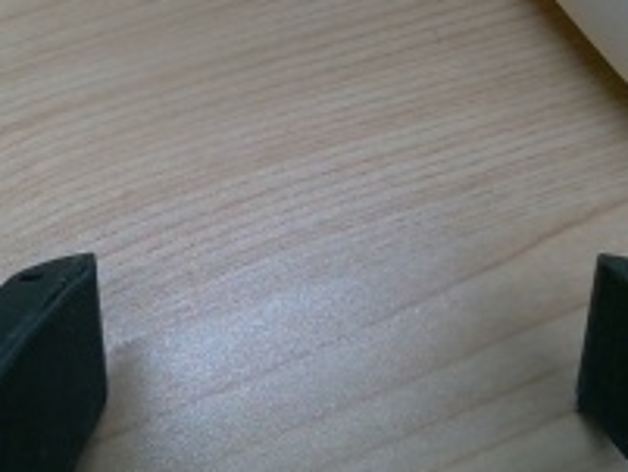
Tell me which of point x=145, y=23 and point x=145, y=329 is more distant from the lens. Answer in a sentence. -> Given point x=145, y=23 and point x=145, y=329, the farther one from the lens is point x=145, y=23.
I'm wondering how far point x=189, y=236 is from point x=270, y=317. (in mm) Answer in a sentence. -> The estimated distance from point x=189, y=236 to point x=270, y=317 is 22 mm.
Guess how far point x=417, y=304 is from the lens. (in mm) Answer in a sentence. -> The z-distance from the camera to point x=417, y=304 is 118 mm.
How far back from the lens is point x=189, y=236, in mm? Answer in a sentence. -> The distance from the camera to point x=189, y=236 is 122 mm.
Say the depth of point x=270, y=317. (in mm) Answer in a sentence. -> The range from the camera to point x=270, y=317 is 116 mm.
